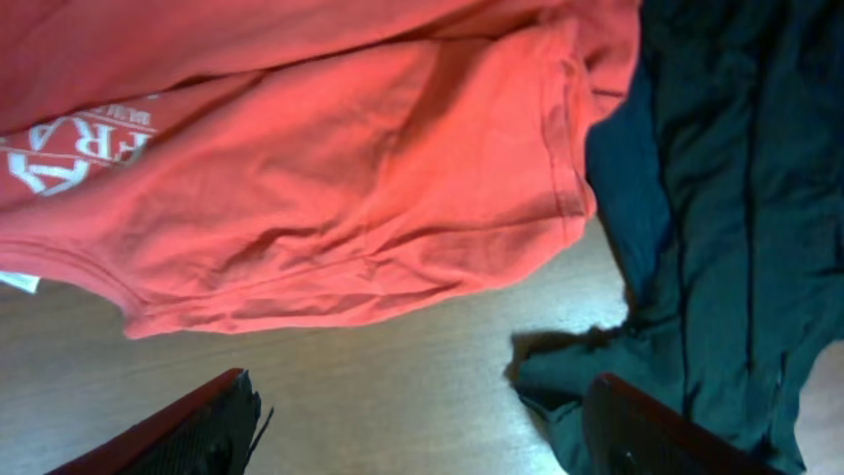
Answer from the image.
the dark garment at (623, 157) or the small white label nearest fingertips - The dark garment
Euclidean distance to the T-shirt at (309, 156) from fingertips - 23.0 centimetres
